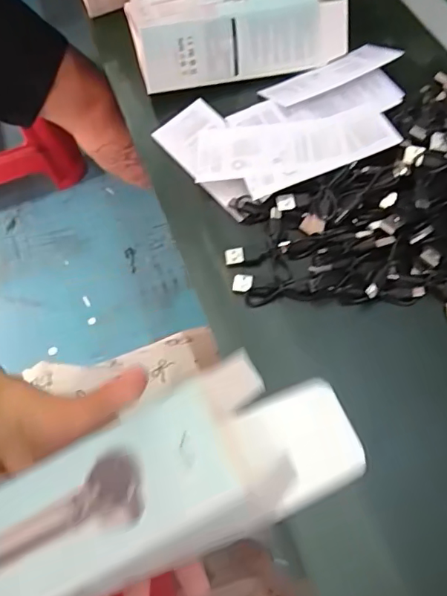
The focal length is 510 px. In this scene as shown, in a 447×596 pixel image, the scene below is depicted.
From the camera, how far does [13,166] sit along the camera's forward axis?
119.6 cm

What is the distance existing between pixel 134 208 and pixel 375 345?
0.992 meters

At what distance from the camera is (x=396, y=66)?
472 mm

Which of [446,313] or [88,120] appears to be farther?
[88,120]

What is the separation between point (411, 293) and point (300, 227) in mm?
94

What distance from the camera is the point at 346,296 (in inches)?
14.41

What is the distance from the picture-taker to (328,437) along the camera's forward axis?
32.8 cm

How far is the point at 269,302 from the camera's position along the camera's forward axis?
374 mm

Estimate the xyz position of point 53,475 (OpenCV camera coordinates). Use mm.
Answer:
(-86, 87, 271)

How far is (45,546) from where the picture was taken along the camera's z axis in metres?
0.261

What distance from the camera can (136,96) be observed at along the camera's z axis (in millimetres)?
453

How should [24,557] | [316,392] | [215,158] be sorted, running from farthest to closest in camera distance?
[215,158], [316,392], [24,557]

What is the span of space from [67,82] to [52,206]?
46.1 cm

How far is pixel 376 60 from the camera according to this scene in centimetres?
43.0

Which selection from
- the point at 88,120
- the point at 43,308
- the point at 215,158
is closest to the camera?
the point at 215,158

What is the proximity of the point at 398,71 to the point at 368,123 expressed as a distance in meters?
0.125

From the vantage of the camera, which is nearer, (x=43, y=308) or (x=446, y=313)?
(x=446, y=313)

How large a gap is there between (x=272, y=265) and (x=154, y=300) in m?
0.863

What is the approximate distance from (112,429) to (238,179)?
8.34 inches

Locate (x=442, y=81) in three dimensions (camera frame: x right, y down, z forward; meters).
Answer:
(0.192, -0.190, 0.429)

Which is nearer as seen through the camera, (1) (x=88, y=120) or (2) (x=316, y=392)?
(2) (x=316, y=392)

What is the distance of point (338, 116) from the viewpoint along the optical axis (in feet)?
1.323

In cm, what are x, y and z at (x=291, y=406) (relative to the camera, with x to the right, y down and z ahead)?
(4.3, 6.5, 32.9)
